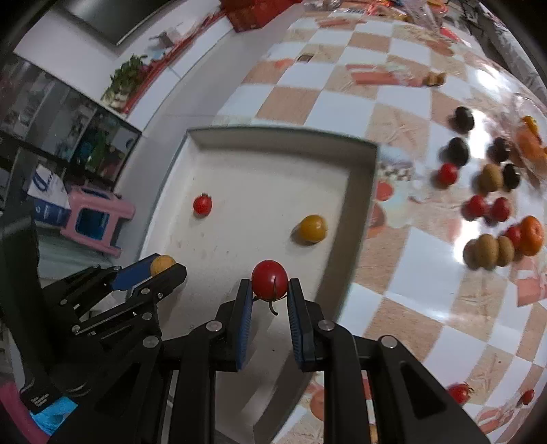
Prompt: Could you tell me whether the red tomato located at 268,278 would fit into a gap 9.7 mm wide?
A: No
B: Yes
Response: A: No

Prompt: What's the 3D distance the round yellow fruit located at 162,262 to the red tomato located at 268,278?
A: 192 mm
B: 104 mm
Response: B: 104 mm

Prompt: Order the round yellow fruit located at 162,262 and the red tomato located at 268,278 by distance to the camera: which is closest?
A: the red tomato
B: the round yellow fruit
Response: A: the red tomato

